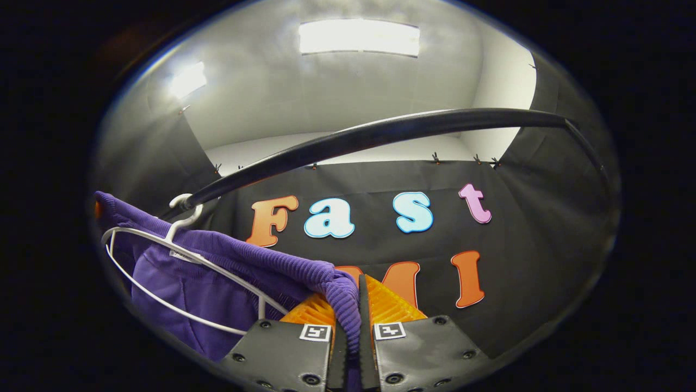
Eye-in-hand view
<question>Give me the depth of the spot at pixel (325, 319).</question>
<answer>70 mm</answer>
